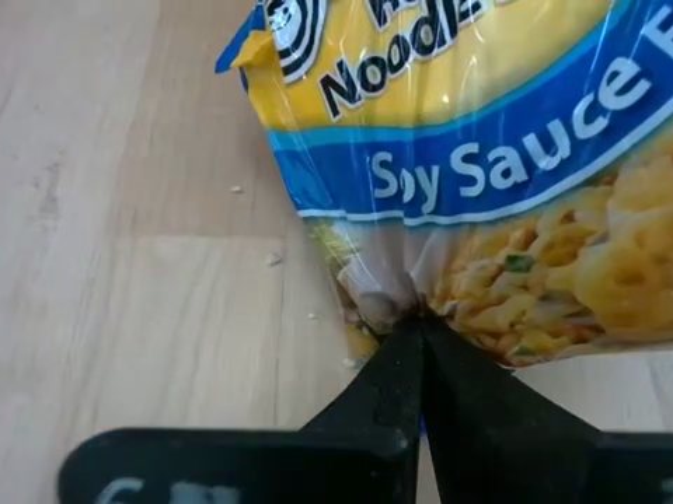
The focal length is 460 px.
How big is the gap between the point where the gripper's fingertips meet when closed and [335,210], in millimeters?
36

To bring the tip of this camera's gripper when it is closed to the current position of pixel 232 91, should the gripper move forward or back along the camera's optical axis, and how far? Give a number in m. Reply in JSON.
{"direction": "forward", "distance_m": 0.039}

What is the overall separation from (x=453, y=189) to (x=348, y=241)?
0.028 m

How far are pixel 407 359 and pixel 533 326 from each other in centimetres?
3.1

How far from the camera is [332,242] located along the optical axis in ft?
0.358

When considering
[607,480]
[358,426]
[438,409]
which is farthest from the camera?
[438,409]

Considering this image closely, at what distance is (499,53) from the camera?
0.085 meters

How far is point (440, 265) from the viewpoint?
3.90 inches

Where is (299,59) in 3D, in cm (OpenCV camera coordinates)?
(-0.8, -4.5, 10.8)

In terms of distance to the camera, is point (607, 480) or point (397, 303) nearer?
point (607, 480)

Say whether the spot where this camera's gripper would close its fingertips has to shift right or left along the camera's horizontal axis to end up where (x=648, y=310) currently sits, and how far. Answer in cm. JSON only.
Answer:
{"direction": "right", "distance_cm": 4.0}

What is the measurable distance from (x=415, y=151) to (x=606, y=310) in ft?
0.164

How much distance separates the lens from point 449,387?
0.240ft

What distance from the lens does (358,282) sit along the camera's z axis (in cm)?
10.7

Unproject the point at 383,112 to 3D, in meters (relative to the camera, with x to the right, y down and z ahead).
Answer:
(0.010, -0.031, 0.099)

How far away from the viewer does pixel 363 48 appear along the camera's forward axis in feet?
0.329

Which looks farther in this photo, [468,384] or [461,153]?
[461,153]

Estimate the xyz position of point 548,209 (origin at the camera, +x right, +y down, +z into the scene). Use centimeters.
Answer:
(4.2, -0.8, 8.6)

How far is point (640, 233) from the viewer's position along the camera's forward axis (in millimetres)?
78

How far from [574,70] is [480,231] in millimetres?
35

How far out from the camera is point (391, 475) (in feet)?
0.116

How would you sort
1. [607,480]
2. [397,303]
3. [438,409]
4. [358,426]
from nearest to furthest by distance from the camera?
1. [607,480]
2. [358,426]
3. [438,409]
4. [397,303]

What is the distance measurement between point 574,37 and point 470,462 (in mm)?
75

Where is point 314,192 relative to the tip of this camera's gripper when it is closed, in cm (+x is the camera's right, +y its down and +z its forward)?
(-2.4, -3.5, 0.2)

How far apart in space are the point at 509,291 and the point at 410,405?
4.1 cm

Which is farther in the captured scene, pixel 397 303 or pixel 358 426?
pixel 397 303

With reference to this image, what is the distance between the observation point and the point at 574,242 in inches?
3.32
